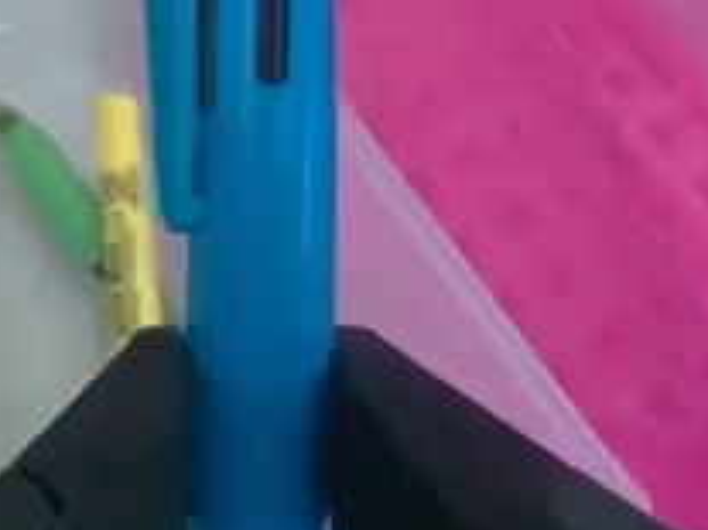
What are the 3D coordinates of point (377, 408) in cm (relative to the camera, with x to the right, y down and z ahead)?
(0.1, 1.1, 8.9)

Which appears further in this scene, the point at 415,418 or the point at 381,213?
the point at 381,213

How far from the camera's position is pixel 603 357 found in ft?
0.849

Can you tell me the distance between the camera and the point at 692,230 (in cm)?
28.3

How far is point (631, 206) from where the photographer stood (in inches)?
11.02

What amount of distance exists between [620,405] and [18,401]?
0.420 feet

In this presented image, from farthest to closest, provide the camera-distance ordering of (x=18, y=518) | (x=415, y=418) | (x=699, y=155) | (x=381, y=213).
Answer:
(x=699, y=155), (x=381, y=213), (x=415, y=418), (x=18, y=518)

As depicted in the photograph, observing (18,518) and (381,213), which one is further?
(381,213)

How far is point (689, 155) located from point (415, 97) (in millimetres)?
71

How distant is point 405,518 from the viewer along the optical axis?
8.0 centimetres

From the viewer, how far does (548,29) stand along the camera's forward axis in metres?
0.297

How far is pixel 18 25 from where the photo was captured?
0.766ft

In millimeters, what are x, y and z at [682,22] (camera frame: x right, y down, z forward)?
(83, -63, 305)

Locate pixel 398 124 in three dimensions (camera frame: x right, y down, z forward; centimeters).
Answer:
(0.9, -3.3, 26.8)

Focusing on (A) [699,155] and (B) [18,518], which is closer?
(B) [18,518]

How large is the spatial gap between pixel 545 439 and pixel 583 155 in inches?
3.71

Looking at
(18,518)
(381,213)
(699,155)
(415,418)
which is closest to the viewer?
(18,518)

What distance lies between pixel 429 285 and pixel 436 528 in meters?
0.143

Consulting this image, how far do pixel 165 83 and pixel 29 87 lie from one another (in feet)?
0.504

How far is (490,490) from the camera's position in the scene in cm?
7.6

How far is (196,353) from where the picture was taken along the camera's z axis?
0.098 meters

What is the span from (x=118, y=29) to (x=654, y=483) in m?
0.150

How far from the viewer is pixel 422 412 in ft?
0.291
